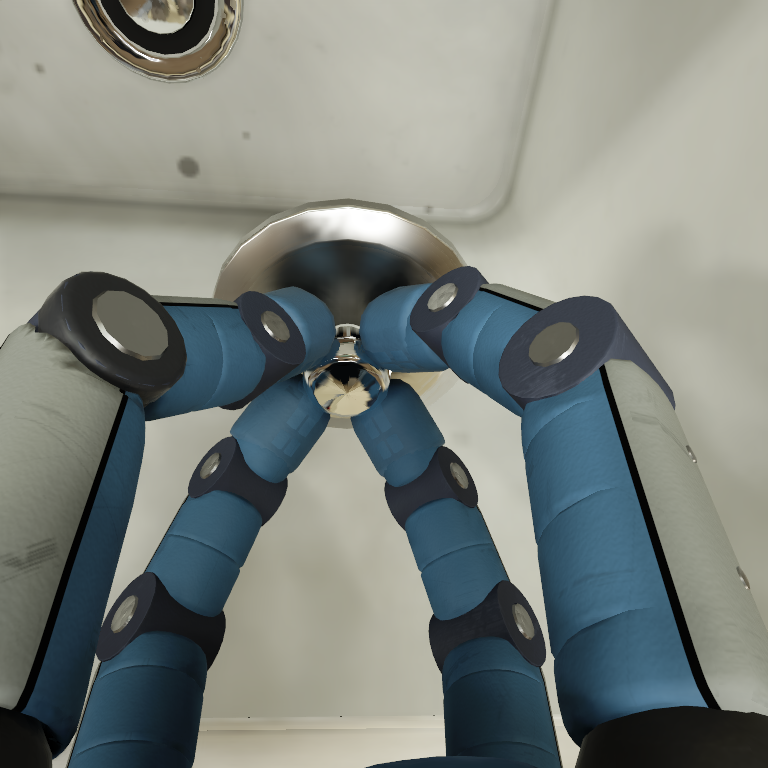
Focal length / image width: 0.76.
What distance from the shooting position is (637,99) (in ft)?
0.791

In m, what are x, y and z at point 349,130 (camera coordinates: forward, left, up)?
(0.364, 0.021, 0.157)

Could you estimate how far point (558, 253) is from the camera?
317 millimetres

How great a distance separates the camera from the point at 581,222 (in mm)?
290

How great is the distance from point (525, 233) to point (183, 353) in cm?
31.6

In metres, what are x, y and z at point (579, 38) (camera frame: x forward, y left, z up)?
(0.292, -0.097, 0.171)

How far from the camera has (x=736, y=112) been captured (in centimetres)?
18.6

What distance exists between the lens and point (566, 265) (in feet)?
1.007

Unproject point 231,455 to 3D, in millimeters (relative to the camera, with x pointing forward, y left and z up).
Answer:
(129, 33, -16)

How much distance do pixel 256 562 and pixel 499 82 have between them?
302 millimetres

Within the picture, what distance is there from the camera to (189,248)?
352 millimetres

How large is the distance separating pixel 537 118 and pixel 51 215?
30.0cm

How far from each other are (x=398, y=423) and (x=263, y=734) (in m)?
0.117

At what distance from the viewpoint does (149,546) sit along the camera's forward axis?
0.212 metres

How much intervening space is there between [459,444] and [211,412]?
11.0cm

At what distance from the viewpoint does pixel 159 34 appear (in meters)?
0.326

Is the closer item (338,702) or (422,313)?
(422,313)

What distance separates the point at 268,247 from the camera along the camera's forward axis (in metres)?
0.131

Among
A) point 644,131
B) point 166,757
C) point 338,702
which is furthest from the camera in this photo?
point 644,131

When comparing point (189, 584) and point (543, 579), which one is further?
point (189, 584)

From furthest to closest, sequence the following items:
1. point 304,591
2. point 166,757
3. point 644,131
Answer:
point 644,131, point 304,591, point 166,757

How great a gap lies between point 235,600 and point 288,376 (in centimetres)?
11.8
